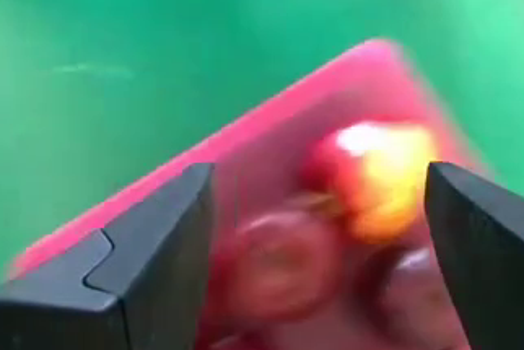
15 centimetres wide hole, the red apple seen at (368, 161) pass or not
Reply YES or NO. YES
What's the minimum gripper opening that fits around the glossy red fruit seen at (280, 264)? 6.7 centimetres
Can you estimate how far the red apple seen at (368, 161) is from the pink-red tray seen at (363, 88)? 6.8 centimetres
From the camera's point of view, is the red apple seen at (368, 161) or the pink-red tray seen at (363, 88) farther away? the pink-red tray
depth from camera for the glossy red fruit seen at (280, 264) 28.6 centimetres
